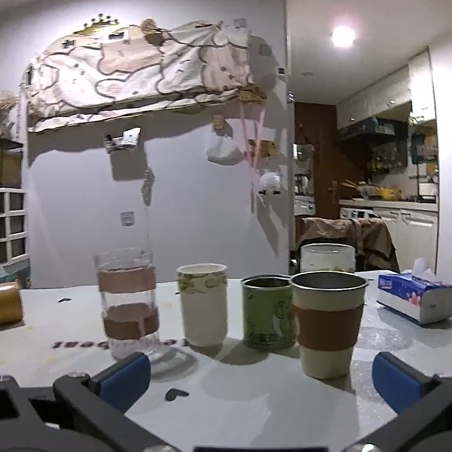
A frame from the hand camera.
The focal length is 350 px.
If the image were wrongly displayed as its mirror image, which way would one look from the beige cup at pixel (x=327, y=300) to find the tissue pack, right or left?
Left.
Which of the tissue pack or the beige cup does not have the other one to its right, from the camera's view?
The tissue pack.
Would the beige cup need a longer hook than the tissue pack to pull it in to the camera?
No.
